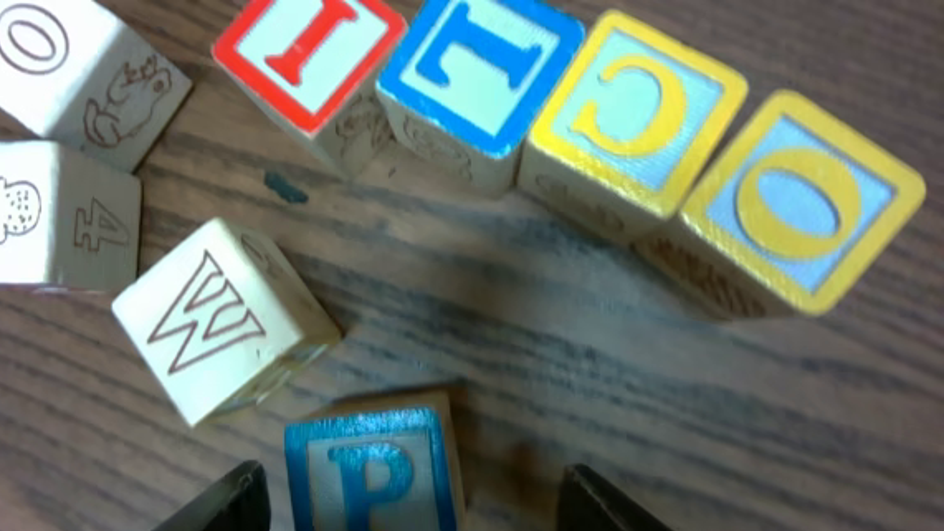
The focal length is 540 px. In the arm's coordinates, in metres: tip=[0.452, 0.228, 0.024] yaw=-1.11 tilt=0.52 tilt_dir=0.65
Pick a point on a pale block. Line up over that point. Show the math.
Pale block: pixel (35, 207)
Going straight down, the gripper lands at: (409, 491)
Offset right in the picture: about -0.080 m
Offset up in the picture: about 0.053 m
Picture right, in the arm's axes = (cos(yaw), sin(yaw)) = (cos(-1.11), sin(-1.11)) = (0.445, -0.896)
Picture up, in the arm's axes = (-sin(yaw), cos(yaw)) = (0.896, 0.445)
Move = offset right * picture right + offset up * picture up = -0.080 * (0.445, -0.896) + 0.053 * (0.896, 0.445) = (0.012, 0.095) m
Target = tip + move = (0.452, 0.228) + (0.012, 0.095) = (0.464, 0.323) m
Distance to move = sqrt(0.012^2 + 0.095^2) = 0.096 m
Lined up already (within 0.02 m)? 0.096 >= 0.02, so no
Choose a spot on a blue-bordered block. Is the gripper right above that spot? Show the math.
Blue-bordered block: pixel (486, 50)
Going straight down, the gripper lands at: (409, 491)
Offset right in the picture: about 0.013 m
Offset up in the picture: about 0.081 m
Picture right, in the arm's axes = (cos(yaw), sin(yaw)) = (cos(-1.11), sin(-1.11)) = (0.445, -0.896)
Picture up, in the arm's axes = (-sin(yaw), cos(yaw)) = (0.896, 0.445)
Move = offset right * picture right + offset up * picture up = 0.013 * (0.445, -0.896) + 0.081 * (0.896, 0.445) = (0.078, 0.024) m
Target = tip + move = (0.452, 0.228) + (0.078, 0.024) = (0.530, 0.252) m
Distance to move = sqrt(0.078^2 + 0.024^2) = 0.082 m
Lined up (within 0.02 m)? 0.082 >= 0.02, so no
